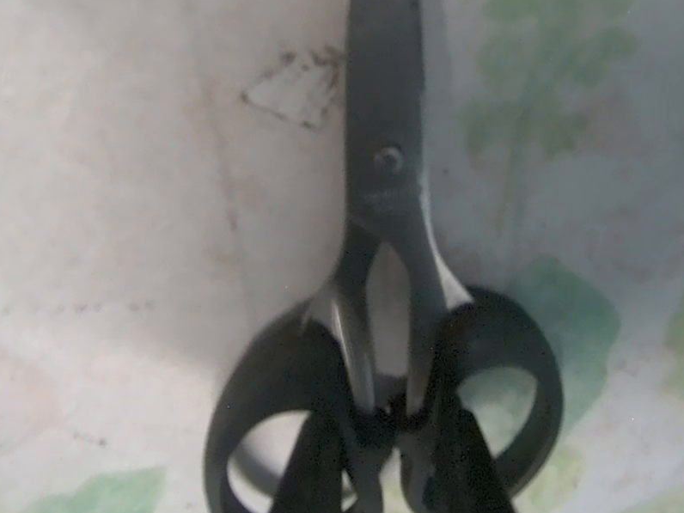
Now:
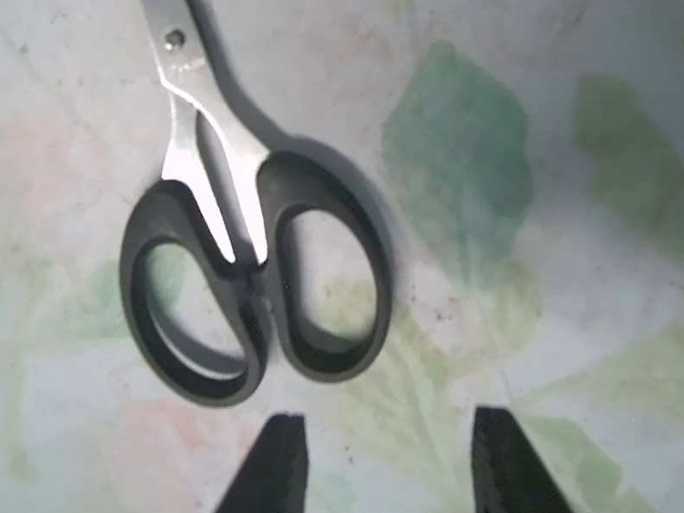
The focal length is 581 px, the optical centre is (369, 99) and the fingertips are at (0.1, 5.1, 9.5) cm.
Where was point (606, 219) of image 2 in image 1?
[668, 406]
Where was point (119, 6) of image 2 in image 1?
[78, 217]
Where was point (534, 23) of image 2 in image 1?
[660, 236]
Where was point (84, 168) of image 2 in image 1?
[11, 407]
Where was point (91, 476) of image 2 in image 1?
out of view
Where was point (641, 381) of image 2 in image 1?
out of view
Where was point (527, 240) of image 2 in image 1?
[582, 429]
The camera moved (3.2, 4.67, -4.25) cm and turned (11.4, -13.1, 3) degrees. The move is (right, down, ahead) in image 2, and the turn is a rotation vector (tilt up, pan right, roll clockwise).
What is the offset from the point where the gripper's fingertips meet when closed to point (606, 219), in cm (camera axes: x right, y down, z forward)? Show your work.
Match in image 1: (668, 406)
Lens distortion: small
Corrected for the turn = (668, 406) rotated by (-11.4, 13.1, -3) degrees = (959, 628)
Shift in y = 628 - 219 = 409 px
Pixels from centre = 628 - 99 = 529 px
Depth = (focal length · move down - pixels from centre · move ahead) / shift = (581 · 4.67 - 529 · (-4.25)) / 409 = (2713.27 - (-2248.25)) / 409 = 4961.52 / 409 = 12.1 cm
Right of the camera ≈ 4.9 cm
Down from the camera ≈ 2.3 cm
Offset = (right, down, depth) - fingertips = (4.9, 2.3, 12.1) - (0.1, 5.1, 9.5) = (4.8, -2.8, 2.6) cm
Would closing now pinch that exact spot? no
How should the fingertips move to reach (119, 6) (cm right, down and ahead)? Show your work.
Match in image 1: (78, 217)
Lens distortion: small
Corrected for the turn = (78, 217) rotated by (-11.4, 13.1, -3) degrees = (226, 341)
Shift in y = 341 - 6 = 335 px
Pixels from centre = 341 - 99 = 242 px
Depth = (focal length · move down - pixels from centre · move ahead) / shift = (581 · 4.67 - 242 · (-4.25)) / 335 = (2713.27 - (-1028.5)) / 335 = 3741.77 / 335 = 11.2 cm
Right of the camera = (x - centre x) · depth / focal length = (119 - 369) · 11.2 / 581 = -4.8 cm
Down from the camera = (y - centre y) · depth / focal length = (6 - 99) · 11.2 / 581 = -1.8 cm
Offset = (right, down, depth) - fingertips = (-4.8, -1.8, 11.2) - (0.1, 5.1, 9.5) = (-4.9, -6.9, 1.7) cm
Would closing now pinch that exact spot? no
